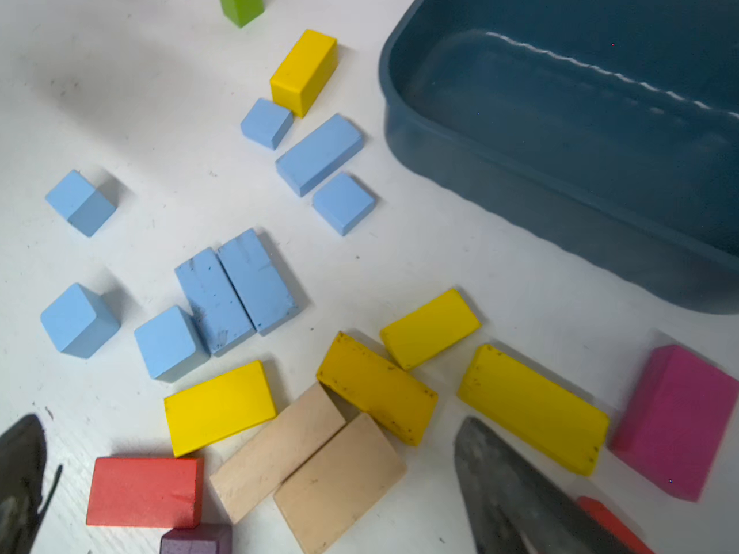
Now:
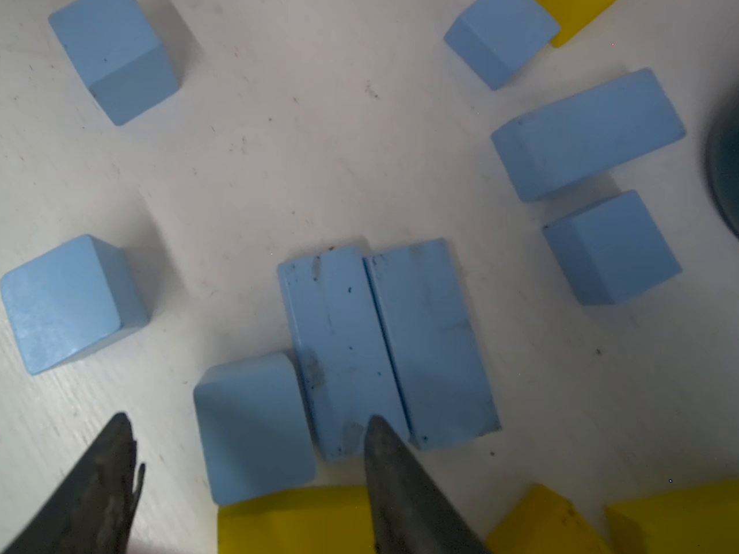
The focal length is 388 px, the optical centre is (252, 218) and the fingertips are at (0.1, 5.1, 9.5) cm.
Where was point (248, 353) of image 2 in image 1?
[160, 312]
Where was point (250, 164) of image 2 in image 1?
[158, 231]
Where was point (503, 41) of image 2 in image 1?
[263, 126]
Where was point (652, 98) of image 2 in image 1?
[341, 125]
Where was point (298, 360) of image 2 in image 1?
[191, 311]
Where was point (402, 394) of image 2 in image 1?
[244, 308]
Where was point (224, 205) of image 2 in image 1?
[148, 255]
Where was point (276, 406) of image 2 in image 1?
[172, 330]
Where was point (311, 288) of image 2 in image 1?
[190, 274]
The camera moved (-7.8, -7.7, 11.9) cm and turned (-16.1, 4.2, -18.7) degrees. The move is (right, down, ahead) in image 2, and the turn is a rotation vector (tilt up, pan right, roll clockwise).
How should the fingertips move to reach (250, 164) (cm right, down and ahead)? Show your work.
Match in image 1: (158, 231)
Lens distortion: small
Without the rotation = (158, 231) rotated by (16.1, -4.2, 18.7) degrees = (142, 83)
Shift in x = 142 - 250 = -108 px
Pixels from centre = 142 - 252 = -110 px
Depth = (focal length × move right - pixels from centre × move ahead) / shift = (388 × (-7.8) - (-110) × 11.9) / (-108) = (-3026.4 - (-1309)) / (-108) = -1717.4 / (-108) = 15.9 cm
Right of the camera = (x - centre x) × depth / focal length = (250 - 252) × 15.9 / 388 = -0.1 cm
Down from the camera = (y - centre y) × depth / focal length = (164 - 218) × 15.9 / 388 = -2.2 cm
Offset = (right, down, depth) - fingertips = (-0.1, -2.2, 15.9) - (0.1, 5.1, 9.5) = (-0.2, -7.3, 6.4) cm
Between the fingers? no
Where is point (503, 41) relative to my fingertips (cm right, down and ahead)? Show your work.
Match in image 1: (263, 126)
Lens distortion: small
Without the rotation = (263, 126) rotated by (16.1, -4.2, 18.7) degrees = (286, 6)
Shift in x = 286 - 503 = -217 px
Pixels from centre = 286 - 252 = 34 px
Depth = (focal length × move right - pixels from centre × move ahead) / shift = (388 × (-7.8) - 34 × 11.9) / (-217) = (-3026.4 - 404.6) / (-217) = -3431 / (-217) = 15.8 cm
Right of the camera ≈ 10.2 cm
Down from the camera ≈ -6.8 cm
Offset = (right, down, depth) - fingertips = (10.2, -6.8, 15.8) - (0.1, 5.1, 9.5) = (10.1, -11.9, 6.3) cm
Between the fingers? no
